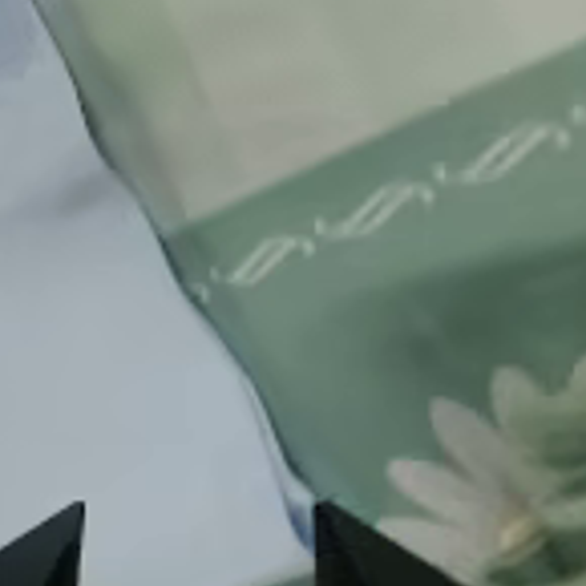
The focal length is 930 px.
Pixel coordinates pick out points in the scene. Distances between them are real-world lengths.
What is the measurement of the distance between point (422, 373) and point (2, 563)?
15.3 cm

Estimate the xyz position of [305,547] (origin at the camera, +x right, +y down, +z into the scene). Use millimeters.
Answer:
(4, 80, 289)

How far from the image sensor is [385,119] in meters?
0.266

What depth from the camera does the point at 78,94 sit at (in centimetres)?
29.3

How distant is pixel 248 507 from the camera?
0.294 meters

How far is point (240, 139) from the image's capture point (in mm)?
281

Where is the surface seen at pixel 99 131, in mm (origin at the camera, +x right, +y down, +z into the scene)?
(-62, -52, 293)

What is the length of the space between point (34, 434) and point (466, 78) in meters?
0.184

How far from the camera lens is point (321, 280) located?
279 mm

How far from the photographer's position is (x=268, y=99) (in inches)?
10.90

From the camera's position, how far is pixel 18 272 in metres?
0.311

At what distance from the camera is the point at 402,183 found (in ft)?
0.876

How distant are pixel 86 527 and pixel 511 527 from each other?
14.3 cm

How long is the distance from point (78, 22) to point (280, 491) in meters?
0.160

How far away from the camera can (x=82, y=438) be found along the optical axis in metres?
0.312

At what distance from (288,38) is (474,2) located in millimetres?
51

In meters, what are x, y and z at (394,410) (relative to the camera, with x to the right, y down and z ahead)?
(0.030, 0.035, 0.278)

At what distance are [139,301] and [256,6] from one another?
0.318 feet
